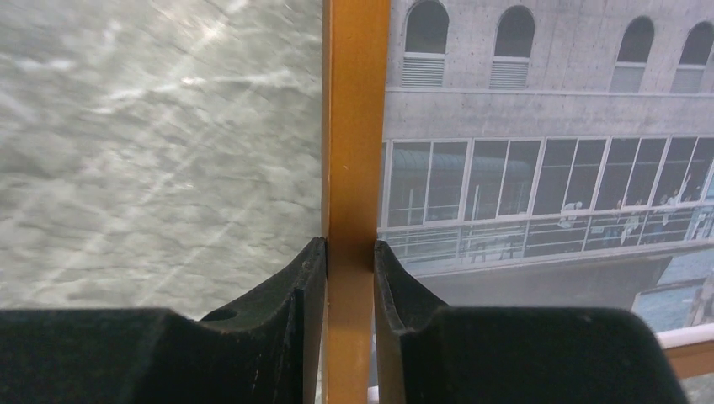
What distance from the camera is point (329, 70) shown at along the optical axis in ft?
0.42

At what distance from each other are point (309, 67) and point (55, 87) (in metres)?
0.10

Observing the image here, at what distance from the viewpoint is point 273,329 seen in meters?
0.07

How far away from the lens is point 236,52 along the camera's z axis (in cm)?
15.1

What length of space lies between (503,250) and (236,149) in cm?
15.7

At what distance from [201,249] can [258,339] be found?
0.14m

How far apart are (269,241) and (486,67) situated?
136 millimetres

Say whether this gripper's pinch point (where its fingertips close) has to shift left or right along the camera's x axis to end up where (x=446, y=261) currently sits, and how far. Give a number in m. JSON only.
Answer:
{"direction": "right", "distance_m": 0.053}

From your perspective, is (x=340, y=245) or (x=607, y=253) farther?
(x=607, y=253)

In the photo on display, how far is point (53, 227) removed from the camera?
16.0 centimetres

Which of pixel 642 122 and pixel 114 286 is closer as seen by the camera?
pixel 114 286

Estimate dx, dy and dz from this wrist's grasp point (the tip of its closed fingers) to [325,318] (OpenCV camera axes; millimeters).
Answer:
(-11, 32, 7)

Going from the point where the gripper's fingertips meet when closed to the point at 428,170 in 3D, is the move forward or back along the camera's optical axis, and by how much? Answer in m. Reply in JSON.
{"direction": "forward", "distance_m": 0.038}

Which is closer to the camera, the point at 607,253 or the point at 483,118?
the point at 483,118

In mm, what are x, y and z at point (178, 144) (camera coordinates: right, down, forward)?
(-81, -24, 158)

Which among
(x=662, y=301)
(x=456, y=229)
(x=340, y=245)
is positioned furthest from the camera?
(x=662, y=301)

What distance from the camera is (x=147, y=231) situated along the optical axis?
0.553 feet

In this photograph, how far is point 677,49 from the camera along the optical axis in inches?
7.52

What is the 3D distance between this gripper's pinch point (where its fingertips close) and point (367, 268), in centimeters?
1.2

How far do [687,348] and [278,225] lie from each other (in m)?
0.30

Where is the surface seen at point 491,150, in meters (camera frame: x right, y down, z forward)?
(0.067, -0.026, 0.191)

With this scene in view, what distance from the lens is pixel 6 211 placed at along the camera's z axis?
6.07 inches

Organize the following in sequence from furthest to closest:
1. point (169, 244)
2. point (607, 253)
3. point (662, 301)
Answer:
point (662, 301)
point (607, 253)
point (169, 244)

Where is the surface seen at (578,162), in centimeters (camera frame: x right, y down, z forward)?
(12.1, -2.1, 20.5)

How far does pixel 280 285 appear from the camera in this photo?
0.09 metres

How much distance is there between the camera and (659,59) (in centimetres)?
19.2

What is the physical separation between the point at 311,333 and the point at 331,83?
84 millimetres
